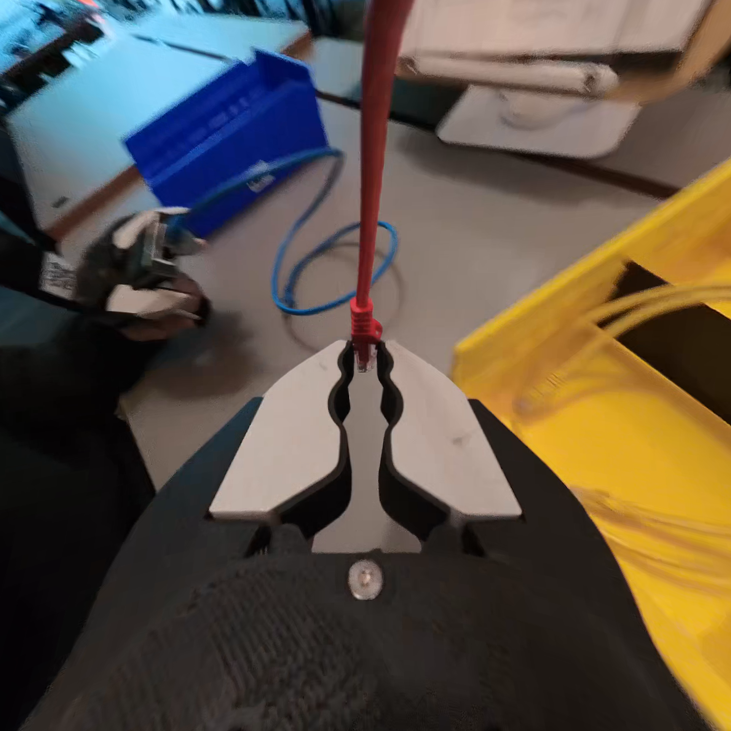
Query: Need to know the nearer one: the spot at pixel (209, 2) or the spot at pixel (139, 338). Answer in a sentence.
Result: Checking the spot at pixel (209, 2) against the spot at pixel (139, 338), the one with less depth is the spot at pixel (139, 338).
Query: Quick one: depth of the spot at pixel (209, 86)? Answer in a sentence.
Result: Looking through the camera, the spot at pixel (209, 86) is about 52.9cm away.
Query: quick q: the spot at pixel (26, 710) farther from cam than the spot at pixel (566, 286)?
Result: Yes.
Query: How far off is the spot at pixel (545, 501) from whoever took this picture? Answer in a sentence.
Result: The distance from the camera to the spot at pixel (545, 501) is 6.6cm.
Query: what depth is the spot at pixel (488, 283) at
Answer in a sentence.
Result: Seen from the camera, the spot at pixel (488, 283) lies at a depth of 32.4cm.
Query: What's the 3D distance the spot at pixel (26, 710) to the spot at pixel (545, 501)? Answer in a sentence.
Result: The Euclidean distance from the spot at pixel (26, 710) to the spot at pixel (545, 501) measures 41.3cm.
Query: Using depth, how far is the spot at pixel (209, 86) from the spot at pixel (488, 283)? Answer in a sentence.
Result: The straight-line distance between the spot at pixel (209, 86) and the spot at pixel (488, 283) is 59.6cm.
